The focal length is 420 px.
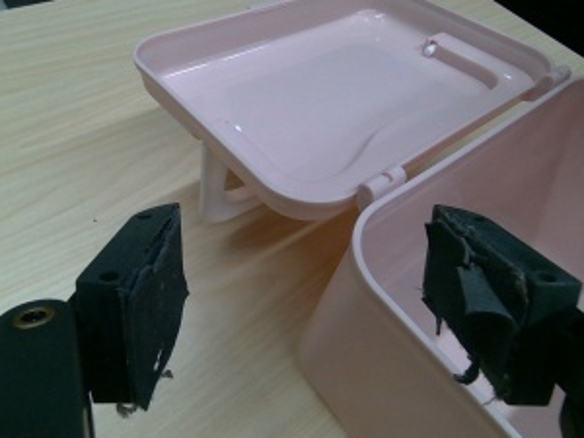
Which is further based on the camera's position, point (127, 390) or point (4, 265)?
point (4, 265)

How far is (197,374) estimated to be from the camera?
23.5 centimetres

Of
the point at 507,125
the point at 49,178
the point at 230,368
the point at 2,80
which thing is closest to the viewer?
the point at 507,125

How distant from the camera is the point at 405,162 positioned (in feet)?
0.647

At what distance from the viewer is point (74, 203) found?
11.07 inches

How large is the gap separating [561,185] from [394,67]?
0.459ft

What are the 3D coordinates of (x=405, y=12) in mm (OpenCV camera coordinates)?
(85, -155, 320)

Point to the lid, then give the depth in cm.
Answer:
[335, 88], 26.5 cm

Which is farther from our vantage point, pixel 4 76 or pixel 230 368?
pixel 4 76

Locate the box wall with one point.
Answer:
[374, 322]

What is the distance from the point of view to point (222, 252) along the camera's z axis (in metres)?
0.282

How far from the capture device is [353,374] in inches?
7.50

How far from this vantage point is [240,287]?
0.270 meters

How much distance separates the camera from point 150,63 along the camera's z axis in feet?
0.777

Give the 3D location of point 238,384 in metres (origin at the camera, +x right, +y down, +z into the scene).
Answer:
(-0.030, 0.093, 0.237)

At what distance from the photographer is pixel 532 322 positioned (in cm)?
7.2

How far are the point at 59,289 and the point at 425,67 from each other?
276 millimetres

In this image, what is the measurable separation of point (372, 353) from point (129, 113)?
0.274 m

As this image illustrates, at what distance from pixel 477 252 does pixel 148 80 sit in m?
0.196
